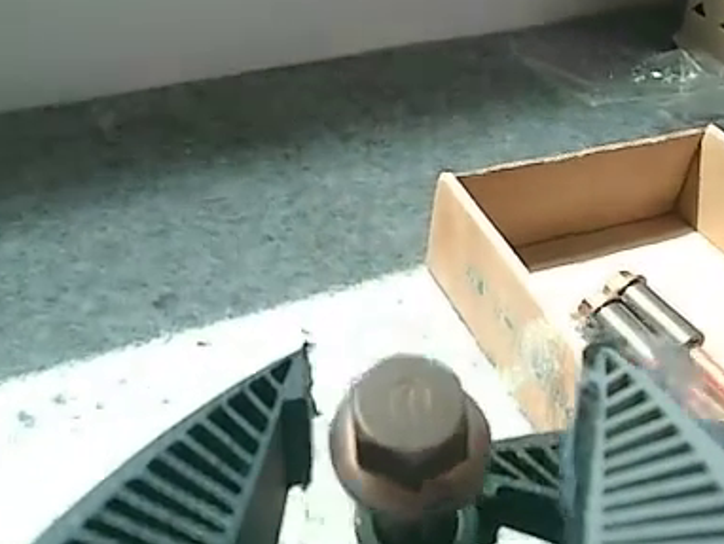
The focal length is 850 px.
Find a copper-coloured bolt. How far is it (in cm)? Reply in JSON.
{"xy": [410, 440], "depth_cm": 9.9}
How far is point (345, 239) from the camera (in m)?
0.406
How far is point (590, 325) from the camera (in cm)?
34.5
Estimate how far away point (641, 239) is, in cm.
42.0
